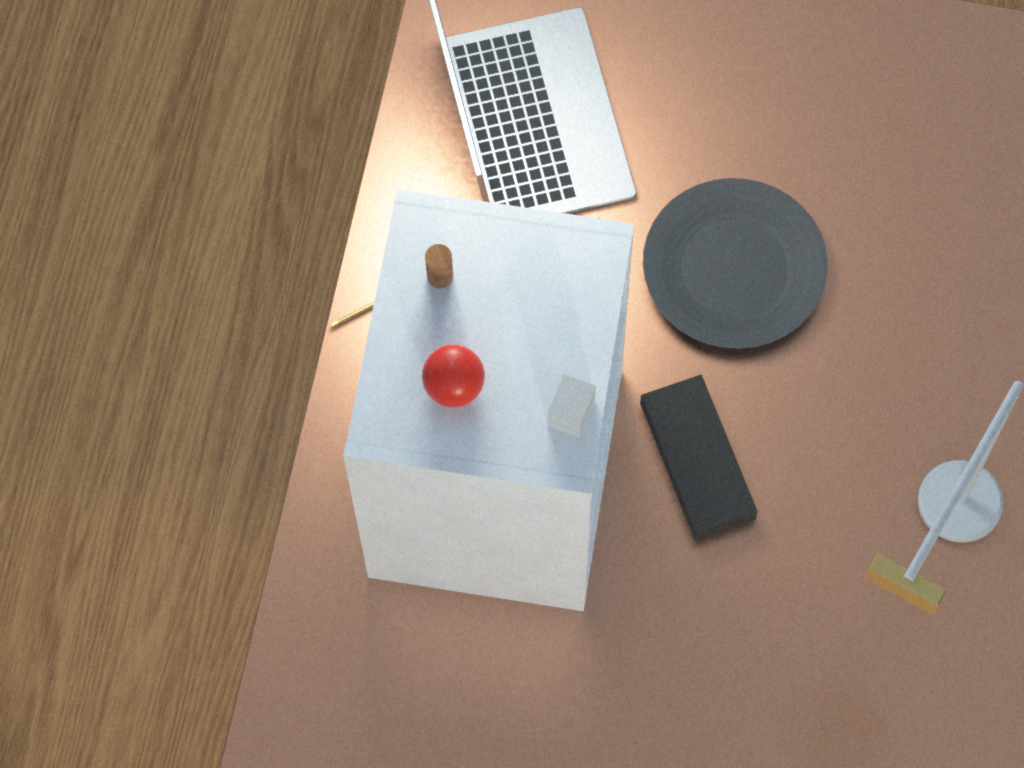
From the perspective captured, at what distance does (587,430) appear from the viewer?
3.104m

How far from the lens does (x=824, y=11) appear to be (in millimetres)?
3835

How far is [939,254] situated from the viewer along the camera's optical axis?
12.150 feet

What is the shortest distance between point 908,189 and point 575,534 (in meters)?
0.821

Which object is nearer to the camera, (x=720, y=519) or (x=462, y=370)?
(x=462, y=370)

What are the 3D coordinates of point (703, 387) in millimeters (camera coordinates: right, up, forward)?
(252, -5, 3601)

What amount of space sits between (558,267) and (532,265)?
3.0 centimetres

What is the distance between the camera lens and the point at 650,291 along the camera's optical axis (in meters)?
3.662

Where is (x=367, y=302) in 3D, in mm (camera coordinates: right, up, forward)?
(-195, 110, 3686)

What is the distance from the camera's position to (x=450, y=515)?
3240 mm

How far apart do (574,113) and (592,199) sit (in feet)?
0.434

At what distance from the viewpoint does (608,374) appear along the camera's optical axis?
3128mm

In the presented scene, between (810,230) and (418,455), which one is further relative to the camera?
(810,230)

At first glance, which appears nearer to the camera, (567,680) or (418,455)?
(418,455)

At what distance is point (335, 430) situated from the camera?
11.883 ft

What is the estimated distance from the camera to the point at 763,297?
367.9cm

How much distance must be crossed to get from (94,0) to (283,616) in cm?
158.8
